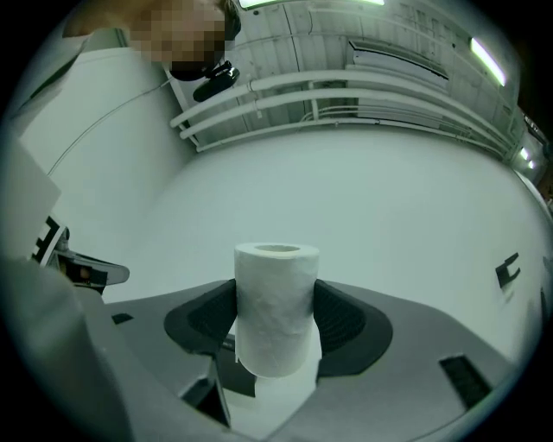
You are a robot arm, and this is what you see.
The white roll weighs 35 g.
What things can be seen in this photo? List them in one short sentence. There is a white paper roll, a grey gripper with black fingers, a white surface, white pipes, ceiling lights and part of a person with a blurred face.
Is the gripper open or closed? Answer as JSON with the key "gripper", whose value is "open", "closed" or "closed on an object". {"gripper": "closed on an object"}
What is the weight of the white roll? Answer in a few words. 35 g
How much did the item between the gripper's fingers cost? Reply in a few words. Can't tell from the photo.
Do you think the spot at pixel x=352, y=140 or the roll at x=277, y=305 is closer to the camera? roll at x=277, y=305
